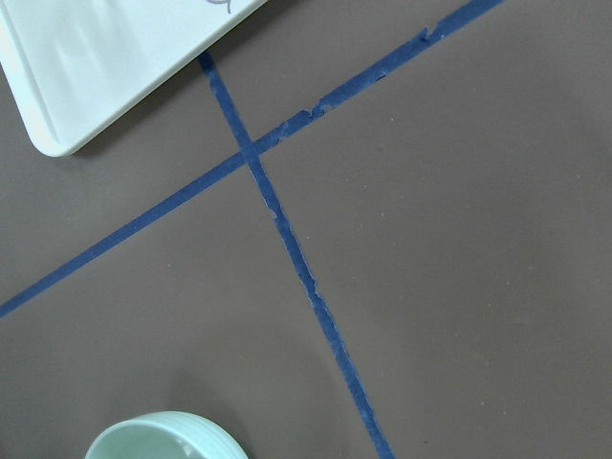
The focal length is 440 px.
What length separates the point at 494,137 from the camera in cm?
24.4

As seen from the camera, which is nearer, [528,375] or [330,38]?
[528,375]

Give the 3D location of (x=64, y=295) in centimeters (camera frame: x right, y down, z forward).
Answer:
(-20.9, 5.8, 38.0)

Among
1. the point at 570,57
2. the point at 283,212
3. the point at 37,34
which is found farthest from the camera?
the point at 37,34

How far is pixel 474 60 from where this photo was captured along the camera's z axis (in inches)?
9.63

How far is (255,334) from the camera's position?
0.310 meters

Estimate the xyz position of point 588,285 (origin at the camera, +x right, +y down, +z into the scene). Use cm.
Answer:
(14.8, 3.0, 23.2)

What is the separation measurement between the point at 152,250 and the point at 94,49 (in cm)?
16.3

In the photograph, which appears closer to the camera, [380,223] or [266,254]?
[380,223]

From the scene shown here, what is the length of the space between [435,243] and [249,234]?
12.5 cm

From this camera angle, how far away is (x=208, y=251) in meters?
0.320

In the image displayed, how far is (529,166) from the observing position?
0.782 feet

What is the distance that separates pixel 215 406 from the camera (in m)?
0.328

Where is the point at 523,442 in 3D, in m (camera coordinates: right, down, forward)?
(0.123, 0.121, 0.250)

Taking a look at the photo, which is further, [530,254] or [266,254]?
[266,254]

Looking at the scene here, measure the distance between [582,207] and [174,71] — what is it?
0.271 m

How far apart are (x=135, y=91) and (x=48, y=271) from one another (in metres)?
0.180

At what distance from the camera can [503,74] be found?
0.787 feet

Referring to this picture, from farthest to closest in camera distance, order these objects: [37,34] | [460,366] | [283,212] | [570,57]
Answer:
[37,34], [283,212], [460,366], [570,57]

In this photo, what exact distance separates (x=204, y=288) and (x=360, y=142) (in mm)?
155

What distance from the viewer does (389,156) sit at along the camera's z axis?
0.873 ft

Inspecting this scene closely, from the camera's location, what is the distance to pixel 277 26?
28.7 cm

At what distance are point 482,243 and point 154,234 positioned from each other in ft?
0.764
